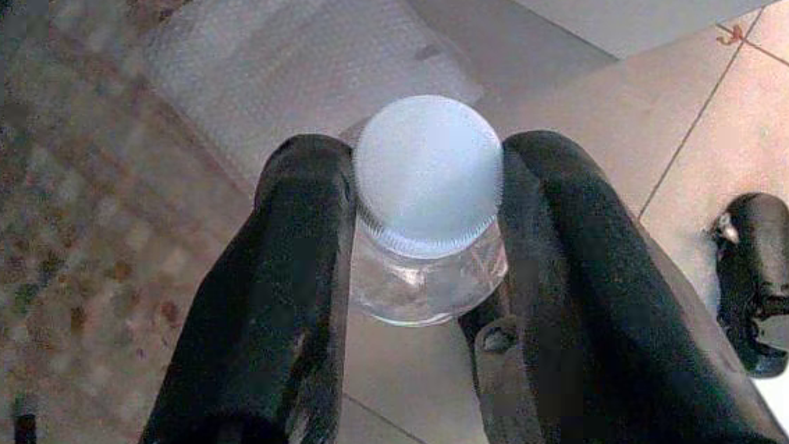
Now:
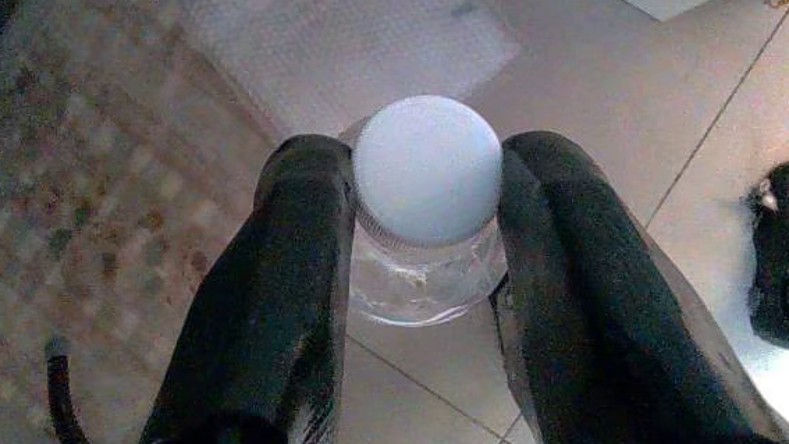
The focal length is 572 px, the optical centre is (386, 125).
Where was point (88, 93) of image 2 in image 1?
[51, 145]
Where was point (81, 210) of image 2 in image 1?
[47, 263]
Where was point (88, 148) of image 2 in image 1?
[53, 200]
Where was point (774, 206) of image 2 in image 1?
[735, 239]
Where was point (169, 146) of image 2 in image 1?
[136, 196]
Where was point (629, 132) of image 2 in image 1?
hidden
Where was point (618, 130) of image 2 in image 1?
hidden
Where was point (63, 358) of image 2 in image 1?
[30, 416]
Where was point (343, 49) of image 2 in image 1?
[308, 95]
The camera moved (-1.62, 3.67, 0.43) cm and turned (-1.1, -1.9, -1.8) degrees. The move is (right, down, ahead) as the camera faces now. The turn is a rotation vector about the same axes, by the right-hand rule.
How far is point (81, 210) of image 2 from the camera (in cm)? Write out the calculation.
Same point in image 1: (47, 263)
Lens distortion: small
With the camera's turn undone = (47, 263) rotated by (1.1, 1.9, 1.8) degrees = (70, 239)
Disparity in y = 239 − 210 = 29 px
Pixels from centre = 239 − 125 = 114 px
Depth = (focal length × move down − pixels from centre × move ahead) / disparity = (572 × 3.67 − 114 × 0.43) / 29 = (2099.24 − 49.02) / 29 = 2050.22 / 29 = 70.7 cm
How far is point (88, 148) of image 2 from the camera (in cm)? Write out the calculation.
Same point in image 1: (53, 200)
Lens distortion: small
With the camera's turn undone = (53, 200) rotated by (1.1, 1.9, 1.8) degrees = (77, 178)
Disparity in y = 178 − 148 = 30 px
Pixels from centre = 178 − 125 = 53 px
Depth = (focal length × move down − pixels from centre × move ahead) / disparity = (572 × 3.67 − 53 × 0.43) / 30 = (2099.24 − 22.79) / 30 = 2076.45 / 30 = 69.2 cm
